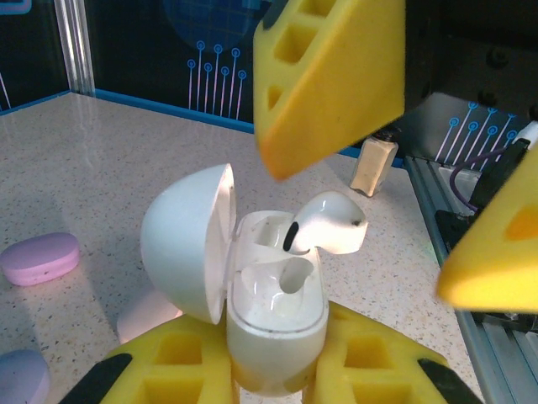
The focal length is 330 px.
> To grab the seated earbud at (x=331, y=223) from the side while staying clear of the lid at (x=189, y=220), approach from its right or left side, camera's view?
right
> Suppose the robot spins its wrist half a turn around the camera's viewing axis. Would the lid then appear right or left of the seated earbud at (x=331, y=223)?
right
